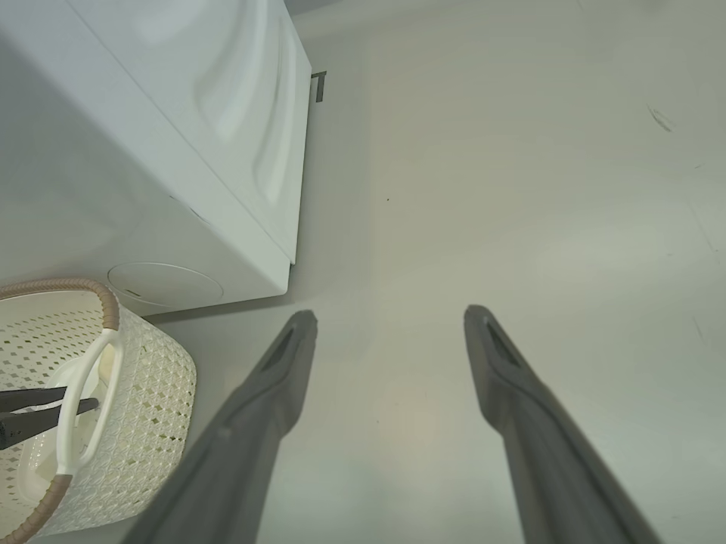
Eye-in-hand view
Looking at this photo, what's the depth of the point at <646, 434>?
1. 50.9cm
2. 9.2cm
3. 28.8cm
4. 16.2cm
3

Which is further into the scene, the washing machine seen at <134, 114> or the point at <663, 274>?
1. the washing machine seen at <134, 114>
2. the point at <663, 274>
2

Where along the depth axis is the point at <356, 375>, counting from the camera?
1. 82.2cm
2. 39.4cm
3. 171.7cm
2

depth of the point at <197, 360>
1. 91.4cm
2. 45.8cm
2

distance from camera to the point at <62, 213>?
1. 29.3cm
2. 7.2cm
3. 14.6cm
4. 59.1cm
1

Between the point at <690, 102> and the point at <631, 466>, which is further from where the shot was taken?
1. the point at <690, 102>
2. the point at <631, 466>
1

